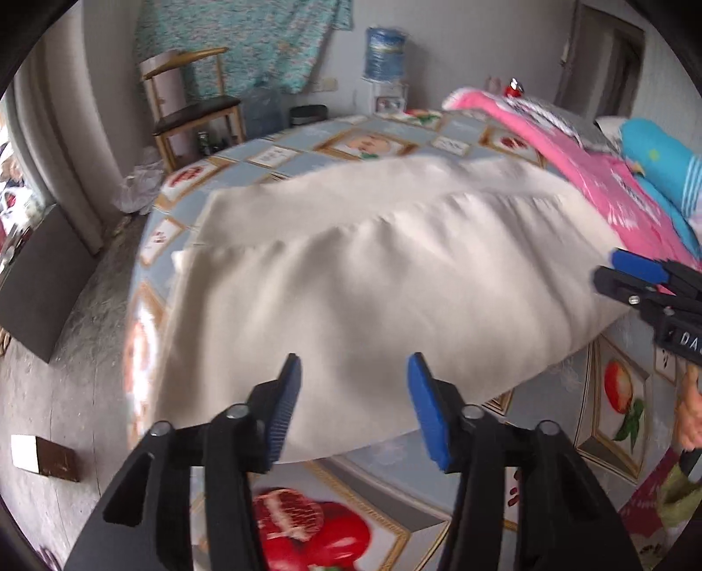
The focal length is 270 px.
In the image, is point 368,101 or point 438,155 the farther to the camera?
point 368,101

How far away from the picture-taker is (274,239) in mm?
208

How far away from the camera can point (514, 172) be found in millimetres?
277

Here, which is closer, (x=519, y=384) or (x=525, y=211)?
(x=519, y=384)

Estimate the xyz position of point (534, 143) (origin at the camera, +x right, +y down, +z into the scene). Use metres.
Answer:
(0.381, -0.314, 0.396)

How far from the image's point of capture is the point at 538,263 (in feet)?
0.58

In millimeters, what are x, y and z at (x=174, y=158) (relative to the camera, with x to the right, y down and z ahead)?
(-993, -769, 1136)

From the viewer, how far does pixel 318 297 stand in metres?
0.17

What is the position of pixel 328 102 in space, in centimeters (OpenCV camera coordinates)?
(-14.9, -127.8, 145.4)

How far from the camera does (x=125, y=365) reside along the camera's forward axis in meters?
0.18

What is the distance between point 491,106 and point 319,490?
79.8cm

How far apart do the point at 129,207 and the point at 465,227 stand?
1472 mm

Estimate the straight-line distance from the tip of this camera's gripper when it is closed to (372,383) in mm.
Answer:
20

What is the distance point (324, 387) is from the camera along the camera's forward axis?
0.14m

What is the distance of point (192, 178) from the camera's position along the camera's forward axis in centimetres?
32.2

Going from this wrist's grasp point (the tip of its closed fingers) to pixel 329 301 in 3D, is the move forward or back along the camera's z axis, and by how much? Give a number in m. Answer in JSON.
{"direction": "forward", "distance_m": 0.041}

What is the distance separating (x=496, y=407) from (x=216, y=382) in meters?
0.18

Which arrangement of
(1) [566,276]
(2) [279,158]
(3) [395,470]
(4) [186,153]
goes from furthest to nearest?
(4) [186,153]
(2) [279,158]
(1) [566,276]
(3) [395,470]

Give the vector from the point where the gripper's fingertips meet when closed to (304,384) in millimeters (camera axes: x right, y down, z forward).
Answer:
(-25, 14, 8)

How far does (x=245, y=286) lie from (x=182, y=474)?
139 mm

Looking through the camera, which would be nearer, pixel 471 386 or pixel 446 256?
pixel 471 386

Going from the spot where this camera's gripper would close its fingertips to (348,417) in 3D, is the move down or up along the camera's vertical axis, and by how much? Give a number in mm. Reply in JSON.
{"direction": "down", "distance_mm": 29}

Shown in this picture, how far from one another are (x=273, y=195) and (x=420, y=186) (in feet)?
0.46

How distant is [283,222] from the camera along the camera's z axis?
0.22 metres

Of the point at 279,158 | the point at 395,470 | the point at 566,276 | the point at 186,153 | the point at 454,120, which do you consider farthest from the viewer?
the point at 186,153

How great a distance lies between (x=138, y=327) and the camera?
18.8 cm

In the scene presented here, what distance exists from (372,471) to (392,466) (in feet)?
0.04
